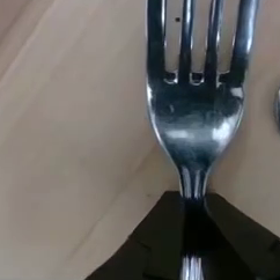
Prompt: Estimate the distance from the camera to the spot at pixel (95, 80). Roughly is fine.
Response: 4 inches

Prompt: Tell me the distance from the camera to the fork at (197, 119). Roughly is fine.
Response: 4 inches

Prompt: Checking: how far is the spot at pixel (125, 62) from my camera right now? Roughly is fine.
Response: 4 inches

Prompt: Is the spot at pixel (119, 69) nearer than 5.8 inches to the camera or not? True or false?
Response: True

